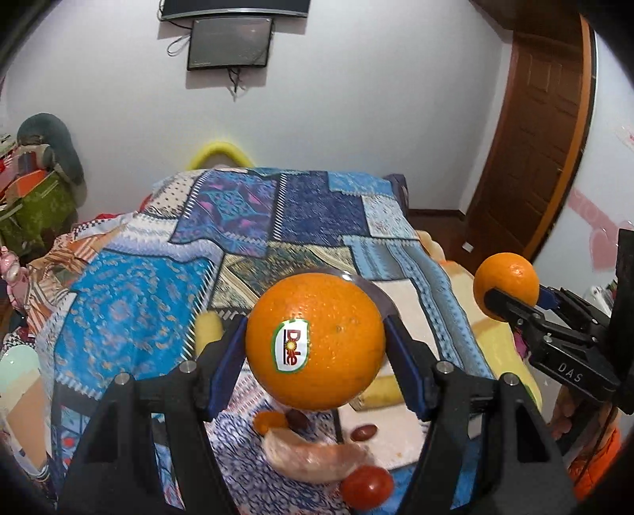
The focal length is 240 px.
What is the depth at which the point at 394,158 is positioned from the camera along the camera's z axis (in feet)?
4.938

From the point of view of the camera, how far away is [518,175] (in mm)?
1357

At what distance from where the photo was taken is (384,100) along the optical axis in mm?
1209

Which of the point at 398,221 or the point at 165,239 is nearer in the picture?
the point at 165,239

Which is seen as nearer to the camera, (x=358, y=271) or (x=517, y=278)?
(x=517, y=278)

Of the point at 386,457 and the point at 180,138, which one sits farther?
the point at 180,138

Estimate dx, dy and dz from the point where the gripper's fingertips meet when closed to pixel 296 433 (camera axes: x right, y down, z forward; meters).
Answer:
(-0.020, 0.134, 0.056)

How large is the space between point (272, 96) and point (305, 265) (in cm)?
105.6

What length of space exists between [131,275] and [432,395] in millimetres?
388

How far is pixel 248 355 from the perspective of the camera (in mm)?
99

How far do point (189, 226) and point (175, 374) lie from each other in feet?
1.333

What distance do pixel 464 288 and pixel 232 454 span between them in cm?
46.6

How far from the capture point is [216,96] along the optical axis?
0.950 m

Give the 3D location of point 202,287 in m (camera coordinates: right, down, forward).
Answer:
(-0.166, 0.045, 0.322)

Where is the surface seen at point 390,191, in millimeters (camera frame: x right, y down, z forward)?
(202, -176, 638)

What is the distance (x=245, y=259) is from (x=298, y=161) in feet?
3.531

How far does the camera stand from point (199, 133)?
1041 millimetres

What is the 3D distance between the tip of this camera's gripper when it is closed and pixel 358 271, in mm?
309

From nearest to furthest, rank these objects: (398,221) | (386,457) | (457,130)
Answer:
1. (386,457)
2. (398,221)
3. (457,130)

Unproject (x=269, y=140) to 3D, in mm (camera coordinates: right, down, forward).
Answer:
(-261, -625, 1197)

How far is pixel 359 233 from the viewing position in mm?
525

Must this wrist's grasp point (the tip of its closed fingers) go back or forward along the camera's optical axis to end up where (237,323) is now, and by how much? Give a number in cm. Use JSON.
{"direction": "back", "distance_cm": 2.8}

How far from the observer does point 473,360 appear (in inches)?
11.57

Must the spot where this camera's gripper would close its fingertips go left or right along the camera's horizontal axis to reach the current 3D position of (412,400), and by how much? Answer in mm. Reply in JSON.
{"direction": "right", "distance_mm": 33}

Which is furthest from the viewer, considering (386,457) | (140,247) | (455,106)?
(455,106)

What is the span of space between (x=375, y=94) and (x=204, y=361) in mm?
1520

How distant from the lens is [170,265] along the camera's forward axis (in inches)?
13.32
